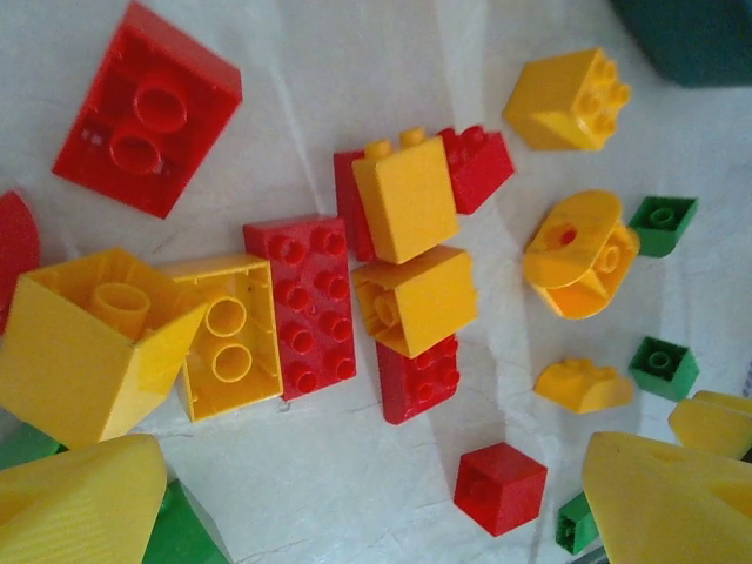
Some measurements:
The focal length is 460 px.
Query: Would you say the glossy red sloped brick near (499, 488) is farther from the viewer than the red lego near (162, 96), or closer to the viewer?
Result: Farther.
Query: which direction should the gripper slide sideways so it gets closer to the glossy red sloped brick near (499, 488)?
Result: Right.
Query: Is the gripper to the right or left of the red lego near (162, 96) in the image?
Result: Right.
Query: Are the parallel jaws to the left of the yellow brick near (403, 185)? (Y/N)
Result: Y.
